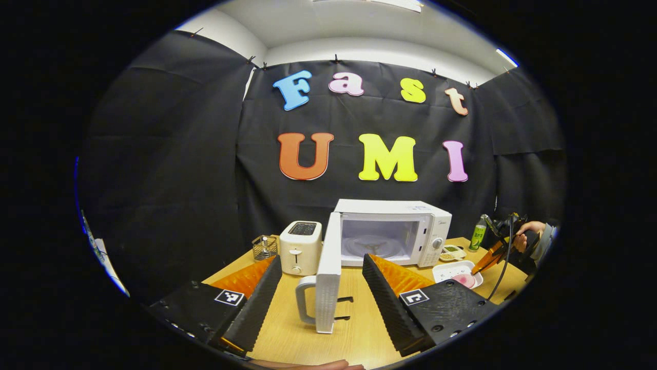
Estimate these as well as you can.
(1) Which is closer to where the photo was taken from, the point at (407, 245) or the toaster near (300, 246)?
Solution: Pretty sure it's the toaster near (300, 246).
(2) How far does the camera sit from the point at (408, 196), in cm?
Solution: 80.1cm from the camera.
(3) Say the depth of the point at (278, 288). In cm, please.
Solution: Approximately 36.6cm.
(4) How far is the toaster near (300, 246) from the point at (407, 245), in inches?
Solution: Straight line: 15.0in.
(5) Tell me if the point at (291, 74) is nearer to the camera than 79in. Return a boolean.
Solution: True
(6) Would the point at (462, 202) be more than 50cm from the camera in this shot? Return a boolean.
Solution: True
